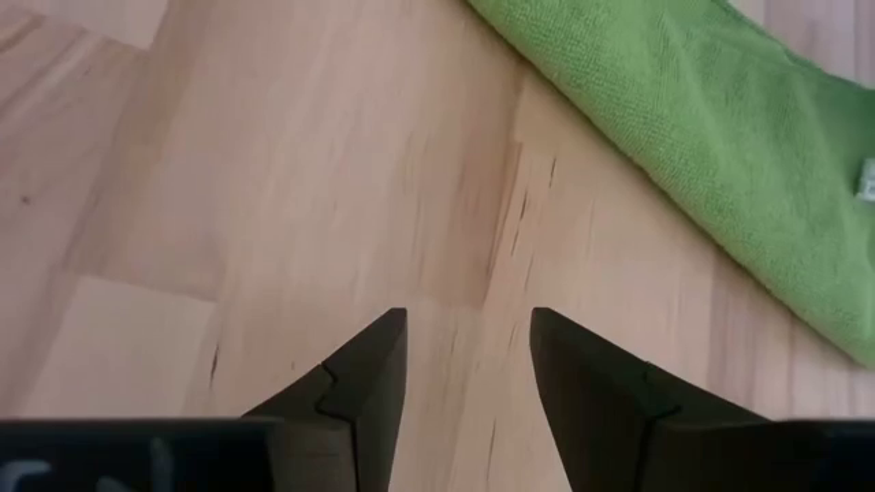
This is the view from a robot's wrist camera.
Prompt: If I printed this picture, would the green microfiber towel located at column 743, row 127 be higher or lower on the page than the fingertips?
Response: higher

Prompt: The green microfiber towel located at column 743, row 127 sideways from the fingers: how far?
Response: 138 millimetres right

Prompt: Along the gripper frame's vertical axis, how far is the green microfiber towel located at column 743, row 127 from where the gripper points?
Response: 36 millimetres up

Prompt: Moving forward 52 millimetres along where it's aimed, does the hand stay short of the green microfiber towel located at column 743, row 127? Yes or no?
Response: yes

